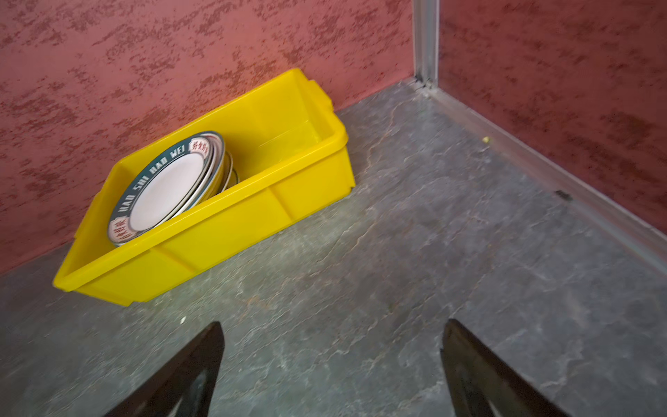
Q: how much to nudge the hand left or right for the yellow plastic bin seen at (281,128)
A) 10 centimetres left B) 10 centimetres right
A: A
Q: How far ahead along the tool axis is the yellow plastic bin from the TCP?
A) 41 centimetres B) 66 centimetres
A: A
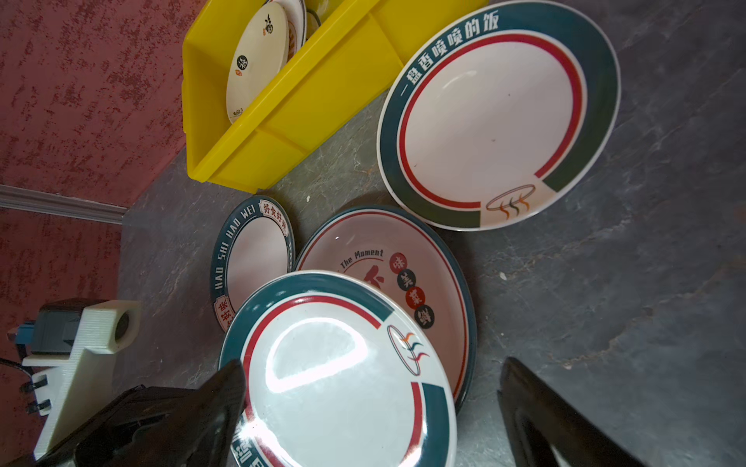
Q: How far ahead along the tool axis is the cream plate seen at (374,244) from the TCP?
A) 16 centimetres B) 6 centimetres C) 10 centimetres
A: A
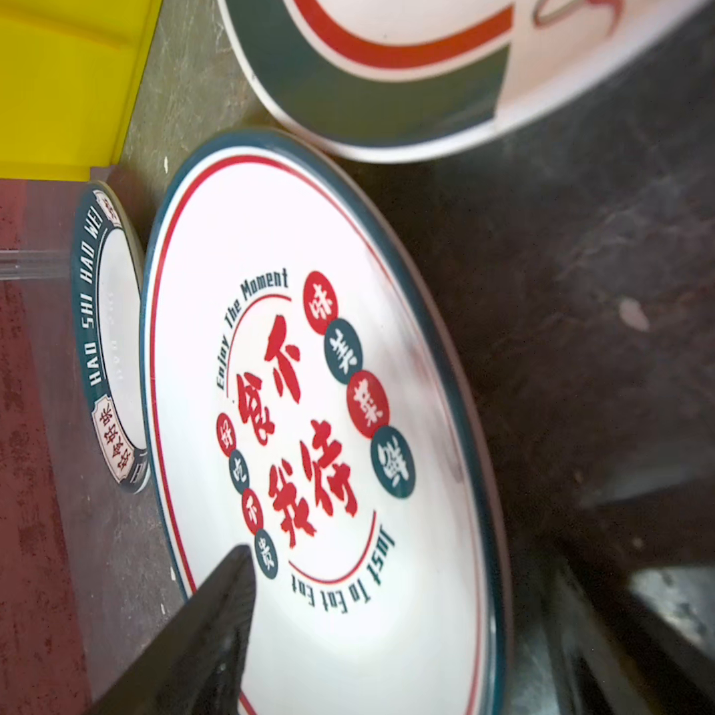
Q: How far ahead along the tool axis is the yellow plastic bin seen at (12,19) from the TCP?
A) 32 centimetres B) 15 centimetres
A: B
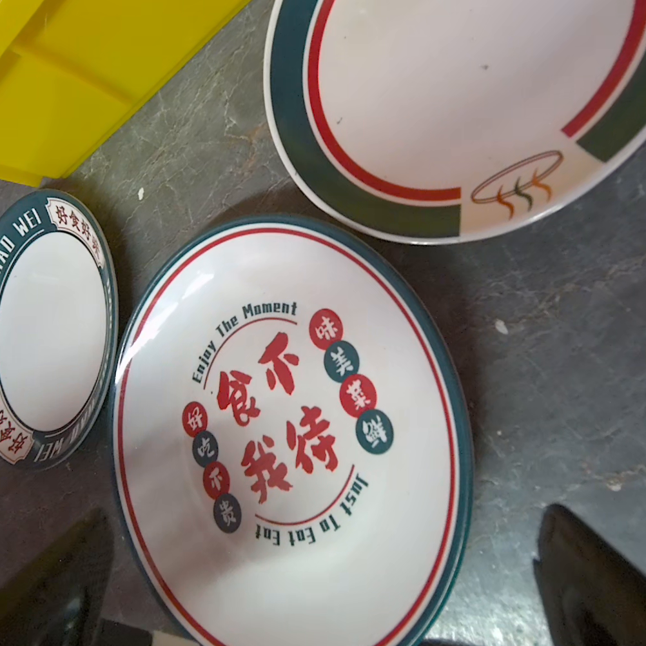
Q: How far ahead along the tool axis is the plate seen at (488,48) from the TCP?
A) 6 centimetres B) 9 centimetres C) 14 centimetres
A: C
